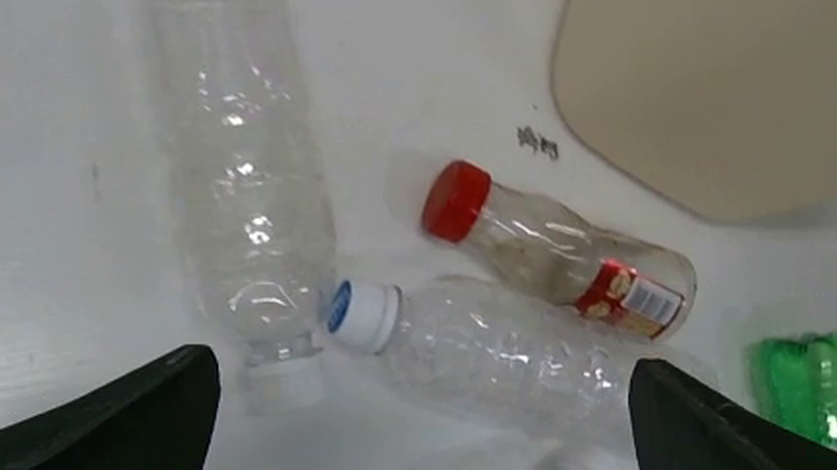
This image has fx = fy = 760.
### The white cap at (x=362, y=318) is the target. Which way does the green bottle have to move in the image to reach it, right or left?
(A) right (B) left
B

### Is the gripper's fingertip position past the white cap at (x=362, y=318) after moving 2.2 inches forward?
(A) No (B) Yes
A

